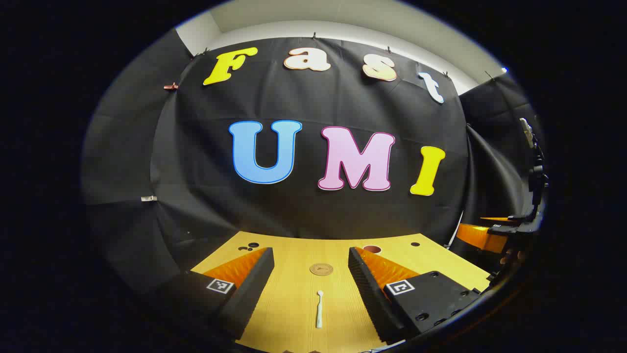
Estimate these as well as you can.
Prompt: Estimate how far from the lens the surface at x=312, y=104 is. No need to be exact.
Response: I'd estimate 65 cm.

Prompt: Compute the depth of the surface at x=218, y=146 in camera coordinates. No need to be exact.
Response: Approximately 62 cm.

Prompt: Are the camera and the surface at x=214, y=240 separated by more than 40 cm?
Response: Yes.

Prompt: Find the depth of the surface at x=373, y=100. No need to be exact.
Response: Estimated at 66 cm.

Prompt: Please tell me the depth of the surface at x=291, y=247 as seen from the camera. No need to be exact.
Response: The depth is 67 cm.

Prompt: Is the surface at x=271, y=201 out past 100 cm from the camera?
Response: No.

